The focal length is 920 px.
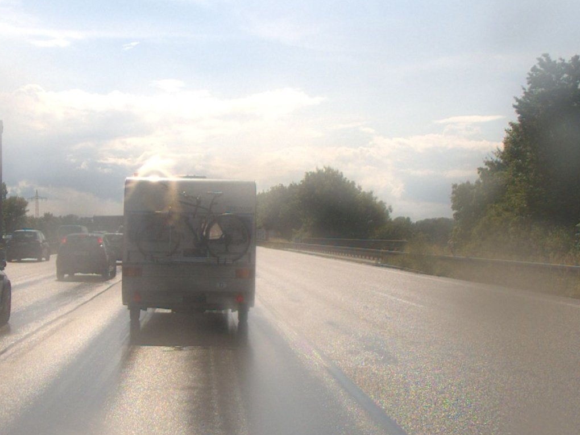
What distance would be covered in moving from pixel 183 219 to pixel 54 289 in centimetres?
1134

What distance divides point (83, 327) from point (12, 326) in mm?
1168

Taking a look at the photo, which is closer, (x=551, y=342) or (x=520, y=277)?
(x=551, y=342)

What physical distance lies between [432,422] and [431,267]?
33.5 meters

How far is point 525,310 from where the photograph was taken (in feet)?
65.4

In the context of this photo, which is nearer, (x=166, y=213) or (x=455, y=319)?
(x=166, y=213)

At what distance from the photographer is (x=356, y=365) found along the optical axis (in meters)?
10.9

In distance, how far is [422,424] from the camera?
7.51 meters

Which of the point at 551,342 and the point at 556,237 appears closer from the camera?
the point at 551,342

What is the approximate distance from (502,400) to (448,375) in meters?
1.60

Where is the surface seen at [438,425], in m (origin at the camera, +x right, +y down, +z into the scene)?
(1.18, 1.59, 7.44)

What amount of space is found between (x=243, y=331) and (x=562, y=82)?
2887 cm

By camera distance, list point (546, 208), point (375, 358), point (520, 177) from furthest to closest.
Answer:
point (520, 177)
point (546, 208)
point (375, 358)

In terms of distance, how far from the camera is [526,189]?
39795 millimetres

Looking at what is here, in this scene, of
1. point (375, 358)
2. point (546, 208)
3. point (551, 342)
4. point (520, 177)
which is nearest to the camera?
point (375, 358)

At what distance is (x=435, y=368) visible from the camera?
10.9m

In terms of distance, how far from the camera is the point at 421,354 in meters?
12.1

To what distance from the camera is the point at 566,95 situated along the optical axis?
126 ft

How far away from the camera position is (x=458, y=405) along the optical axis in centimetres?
845

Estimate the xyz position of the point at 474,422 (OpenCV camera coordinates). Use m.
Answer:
(1.51, 1.60, 7.65)

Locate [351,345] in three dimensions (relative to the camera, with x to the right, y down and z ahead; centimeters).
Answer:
(83, 167, 1267)

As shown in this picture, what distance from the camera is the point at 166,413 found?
770 cm

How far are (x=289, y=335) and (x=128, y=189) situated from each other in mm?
3358
